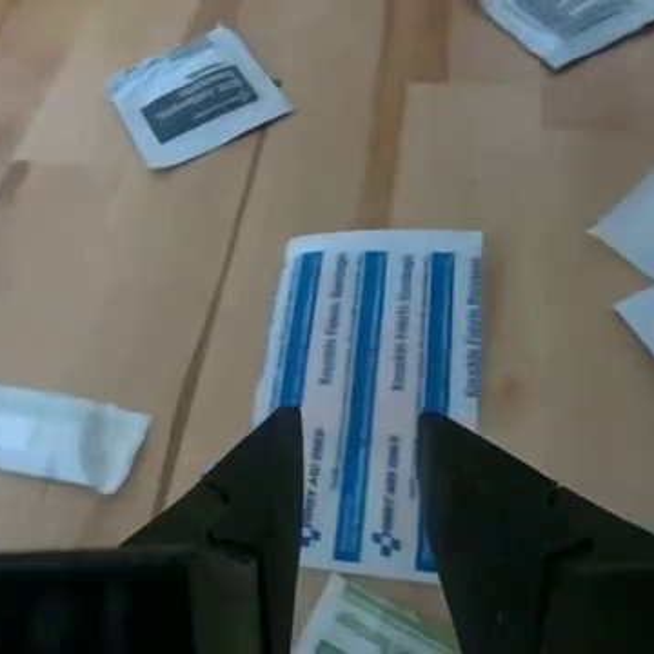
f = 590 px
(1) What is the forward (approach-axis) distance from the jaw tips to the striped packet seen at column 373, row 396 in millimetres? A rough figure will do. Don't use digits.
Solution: thirty-four millimetres
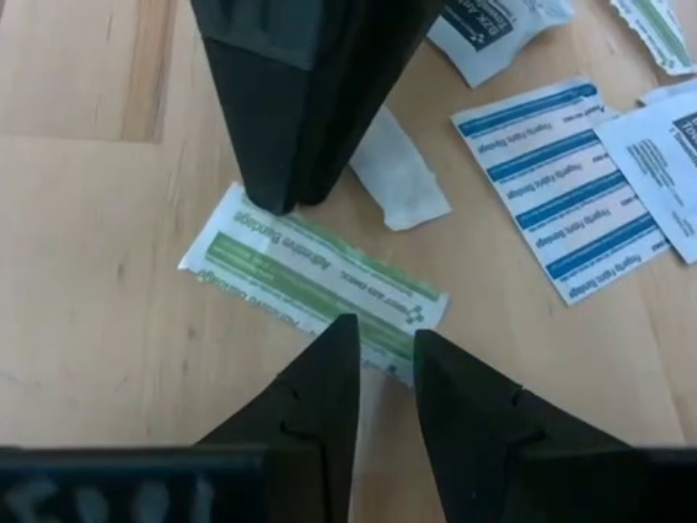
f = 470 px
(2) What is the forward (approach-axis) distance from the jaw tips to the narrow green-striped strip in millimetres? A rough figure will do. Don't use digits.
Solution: eight millimetres
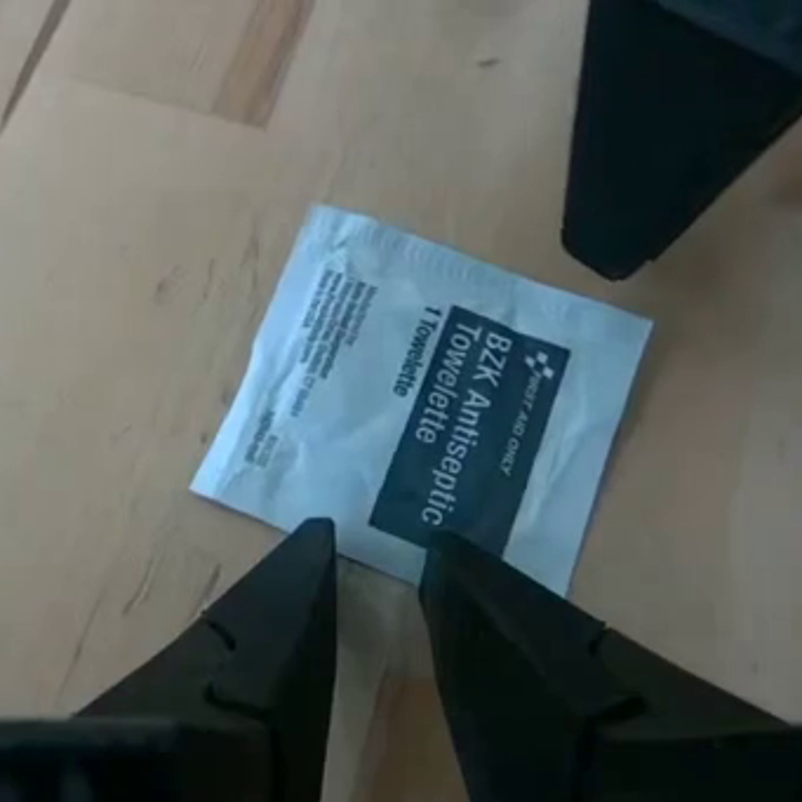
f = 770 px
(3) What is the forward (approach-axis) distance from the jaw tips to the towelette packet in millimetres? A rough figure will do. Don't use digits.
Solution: six millimetres
